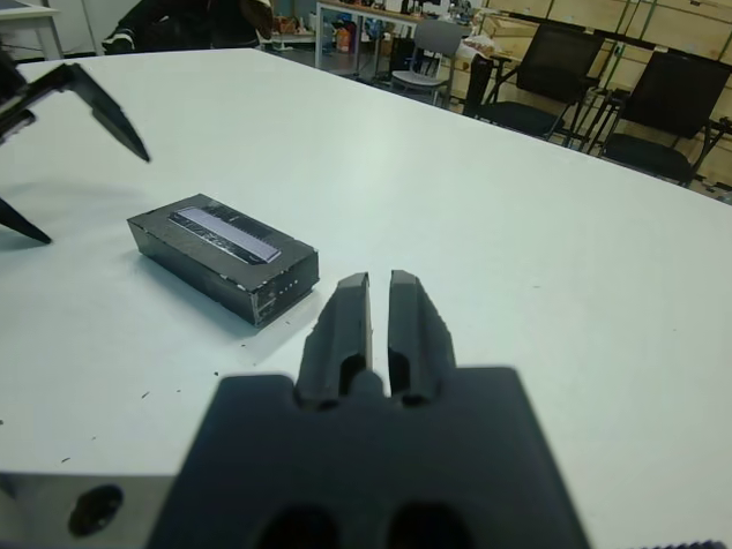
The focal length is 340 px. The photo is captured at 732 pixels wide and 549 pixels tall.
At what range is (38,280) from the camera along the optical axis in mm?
209

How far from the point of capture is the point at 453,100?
2.67 metres

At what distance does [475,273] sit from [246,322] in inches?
6.70

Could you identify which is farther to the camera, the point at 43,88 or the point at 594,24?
the point at 594,24

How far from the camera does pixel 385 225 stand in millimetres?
308

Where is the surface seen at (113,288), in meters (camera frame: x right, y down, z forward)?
(-0.152, 0.009, 0.211)

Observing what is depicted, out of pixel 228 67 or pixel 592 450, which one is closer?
pixel 592 450

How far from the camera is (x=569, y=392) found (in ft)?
0.62

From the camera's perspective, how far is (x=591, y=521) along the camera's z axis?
13.7cm

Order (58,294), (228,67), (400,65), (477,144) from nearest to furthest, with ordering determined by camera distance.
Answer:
(58,294)
(477,144)
(228,67)
(400,65)

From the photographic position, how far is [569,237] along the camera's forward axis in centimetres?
33.1

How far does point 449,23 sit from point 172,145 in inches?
109.97

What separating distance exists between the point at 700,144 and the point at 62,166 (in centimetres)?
294.9

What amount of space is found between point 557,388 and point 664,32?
9.702 ft

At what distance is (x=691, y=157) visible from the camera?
205.9cm

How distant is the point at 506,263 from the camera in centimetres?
28.3

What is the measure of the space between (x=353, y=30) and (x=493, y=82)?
2.15 metres

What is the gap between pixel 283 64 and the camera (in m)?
0.79

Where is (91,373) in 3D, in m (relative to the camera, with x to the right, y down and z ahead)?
(-0.132, 0.048, 0.166)

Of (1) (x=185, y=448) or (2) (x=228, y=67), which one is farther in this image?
(2) (x=228, y=67)

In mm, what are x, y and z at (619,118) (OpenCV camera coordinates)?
(1580, -976, 2118)

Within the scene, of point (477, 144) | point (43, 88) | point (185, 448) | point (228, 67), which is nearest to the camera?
point (185, 448)

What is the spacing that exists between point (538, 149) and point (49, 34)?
145.4 cm
